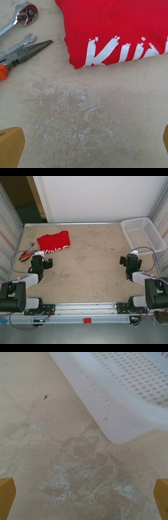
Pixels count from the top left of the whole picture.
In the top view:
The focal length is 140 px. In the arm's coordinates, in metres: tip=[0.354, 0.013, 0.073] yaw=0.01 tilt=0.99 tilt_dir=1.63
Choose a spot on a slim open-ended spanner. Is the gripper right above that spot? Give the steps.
Slim open-ended spanner: pixel (19, 45)
Going straight down, the gripper lands at: (95, 142)
Offset right in the image ≈ -0.114 m
Offset up in the image ≈ 0.131 m
Image right, in the arm's axes = (cos(yaw), sin(yaw)) = (cos(0.01), sin(0.01)) = (1.000, 0.010)
Image up, in the arm's axes = (-sin(yaw), cos(yaw)) = (-0.010, 1.000)
Move = offset right × image right + offset up × image up = -0.114 × (1.000, 0.010) + 0.131 × (-0.010, 1.000) = (-0.115, 0.130) m
Target = tip + move = (0.354, 0.013) + (-0.115, 0.130) = (0.239, 0.143) m
Length of the move = √((-0.115)² + 0.130²) = 0.174 m
Lined up (within 0.02 m)? 0.174 ≥ 0.02, so no
